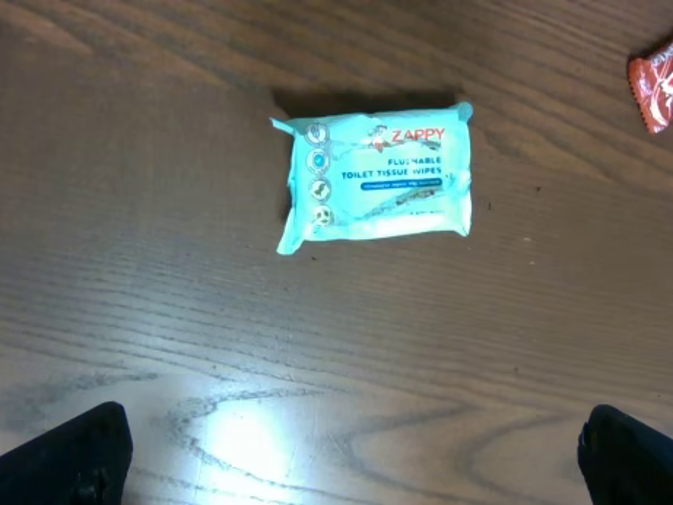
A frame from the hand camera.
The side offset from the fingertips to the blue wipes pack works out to 1.7cm right.
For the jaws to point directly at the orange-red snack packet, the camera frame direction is up.
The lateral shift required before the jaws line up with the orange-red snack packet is 22.8cm right.
